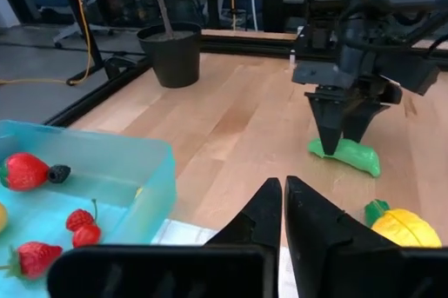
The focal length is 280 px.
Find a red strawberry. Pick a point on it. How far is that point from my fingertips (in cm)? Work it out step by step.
Where the fingertips would meet: at (276, 193), depth ≈ 11.0 cm
Red strawberry: at (36, 254), depth ≈ 24.2 cm
Ahead = object depth - fingertip depth = 24.2 - 11.0 = 13.2 cm
Right of the fingertips ≈ -19.6 cm
Down from the fingertips ≈ 7.7 cm
Distance = sqrt(ahead^2 + right^2 + down^2) = sqrt(13.2^2 + (-19.6)^2 + 7.7^2) = 24.9 cm
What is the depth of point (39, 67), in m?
3.020
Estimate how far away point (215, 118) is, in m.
0.464
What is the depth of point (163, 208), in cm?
29.2
